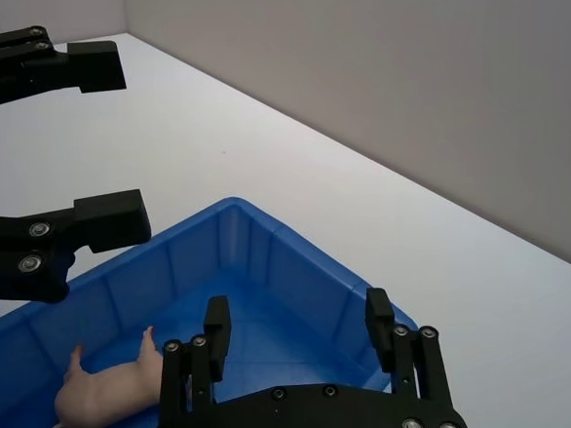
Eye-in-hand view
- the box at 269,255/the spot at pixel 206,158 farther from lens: The spot at pixel 206,158.
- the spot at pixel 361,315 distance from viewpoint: 10.2 inches.
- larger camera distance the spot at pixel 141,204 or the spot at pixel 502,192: The spot at pixel 502,192.
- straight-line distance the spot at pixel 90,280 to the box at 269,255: 5.0 inches.
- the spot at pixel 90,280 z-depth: 9.4 inches.
